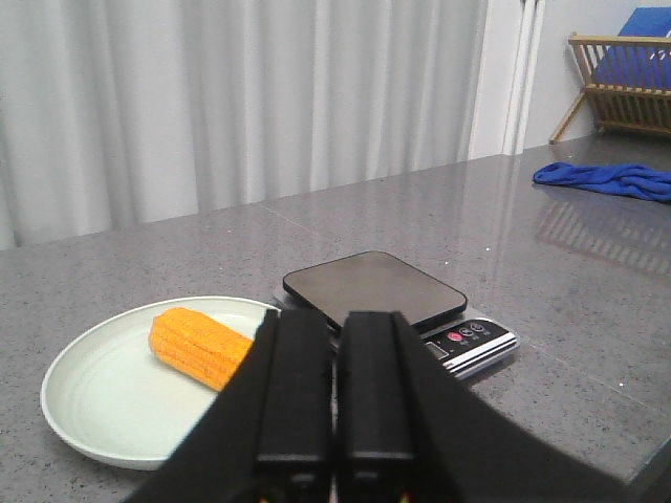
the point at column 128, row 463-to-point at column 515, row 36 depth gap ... 32.9 inches
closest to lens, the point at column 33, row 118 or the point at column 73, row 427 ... The point at column 73, row 427
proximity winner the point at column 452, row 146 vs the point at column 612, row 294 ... The point at column 612, row 294
